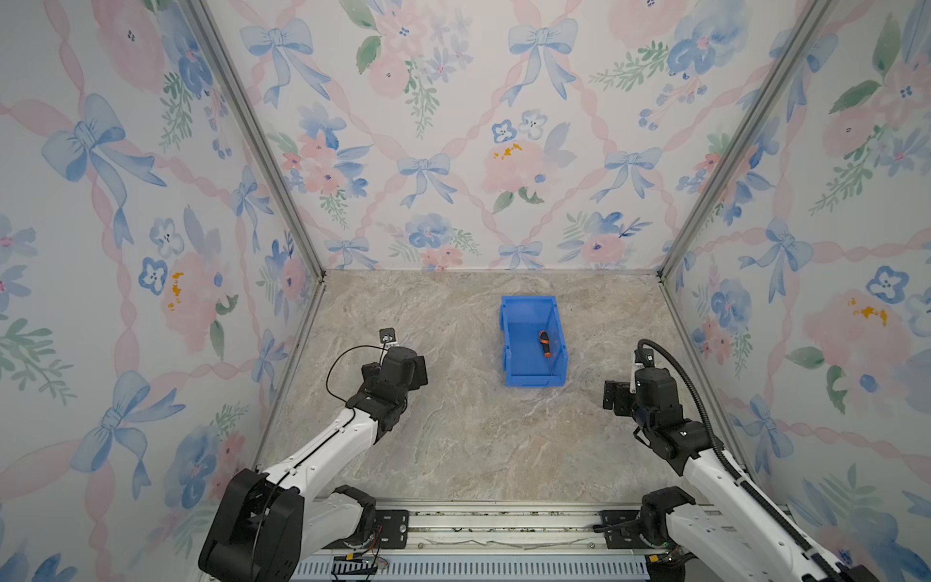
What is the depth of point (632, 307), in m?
1.14
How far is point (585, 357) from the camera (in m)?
1.02
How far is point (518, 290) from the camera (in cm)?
117.7
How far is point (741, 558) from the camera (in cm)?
52.3
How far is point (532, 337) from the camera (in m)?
1.07
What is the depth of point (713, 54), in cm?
77.1
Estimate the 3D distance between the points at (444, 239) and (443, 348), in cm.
35.8
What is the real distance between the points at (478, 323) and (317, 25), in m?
0.79
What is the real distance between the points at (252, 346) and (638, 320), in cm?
107.8
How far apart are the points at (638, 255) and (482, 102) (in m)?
0.71
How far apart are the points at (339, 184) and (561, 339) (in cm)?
74.3
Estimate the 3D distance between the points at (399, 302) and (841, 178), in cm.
105.3
